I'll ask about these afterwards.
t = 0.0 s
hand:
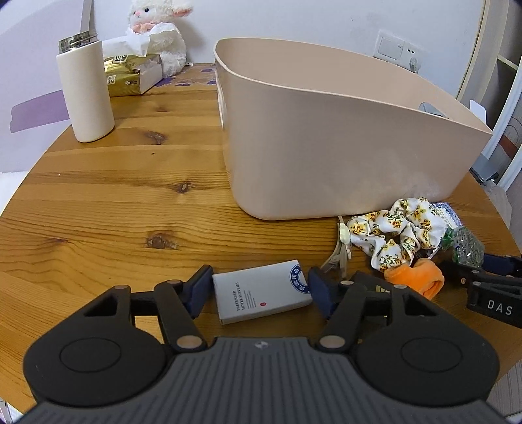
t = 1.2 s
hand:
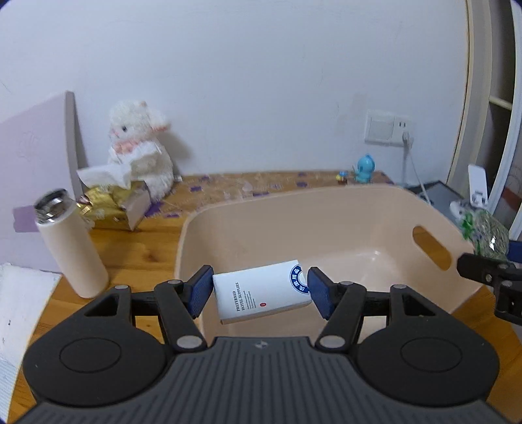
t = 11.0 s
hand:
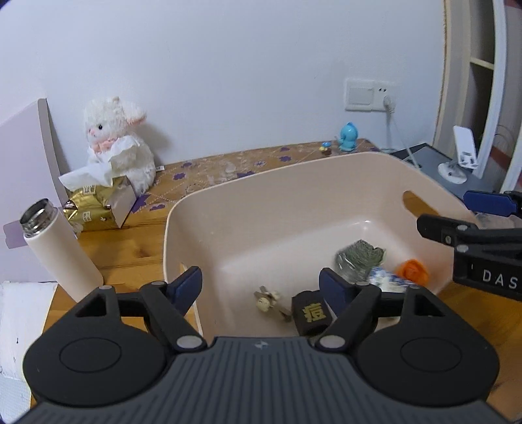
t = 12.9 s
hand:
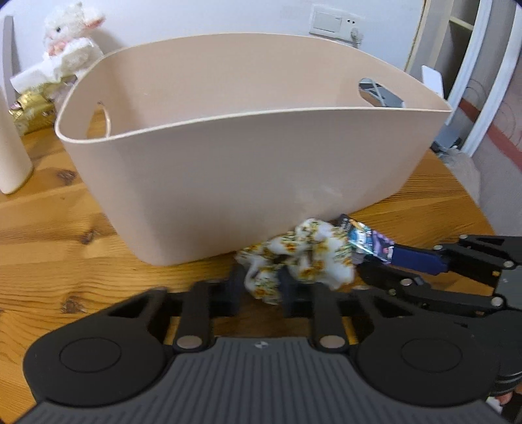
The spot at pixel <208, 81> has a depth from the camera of 24.2 cm.
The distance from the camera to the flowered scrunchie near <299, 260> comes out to 14.8 cm.
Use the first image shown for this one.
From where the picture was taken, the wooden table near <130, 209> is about 19.7 cm away.
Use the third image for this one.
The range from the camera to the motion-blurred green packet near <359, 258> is 27.5 cm.
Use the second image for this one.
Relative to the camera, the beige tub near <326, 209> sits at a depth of 30.4 cm.
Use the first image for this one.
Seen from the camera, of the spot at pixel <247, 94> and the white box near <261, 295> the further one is the white box near <261, 295>.
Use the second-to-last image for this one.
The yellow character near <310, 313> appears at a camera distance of 22.0 cm.
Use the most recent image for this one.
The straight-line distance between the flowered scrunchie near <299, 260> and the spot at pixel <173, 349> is 10.4 cm.
